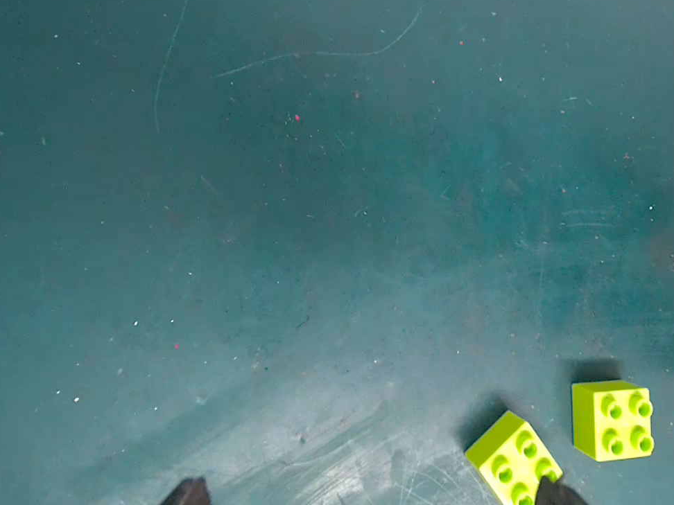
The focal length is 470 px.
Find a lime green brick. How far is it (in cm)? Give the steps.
Pixel: (511, 458)
Endpoints: (489, 485), (542, 442)
Apparent size = √((542 - 489)² + (485 - 442)²) = 68 px
Physical size ≈ 3.2 cm
Distance from the camera = focal length · physical size / apparent size = 470 · 3.2 / 68 = 22.1 cm
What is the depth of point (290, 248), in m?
0.221
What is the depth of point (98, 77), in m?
0.209
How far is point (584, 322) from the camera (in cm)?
24.8
